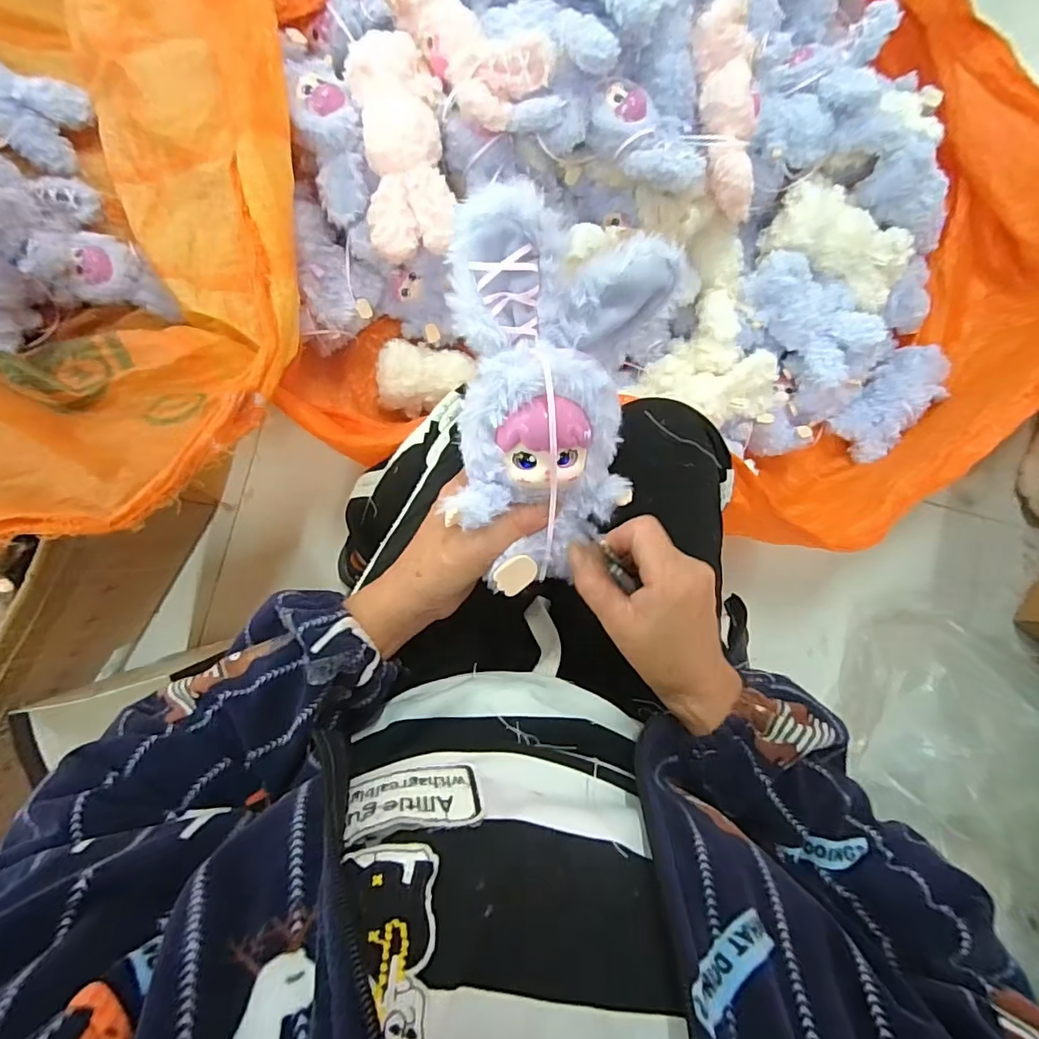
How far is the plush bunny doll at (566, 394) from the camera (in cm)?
30.1
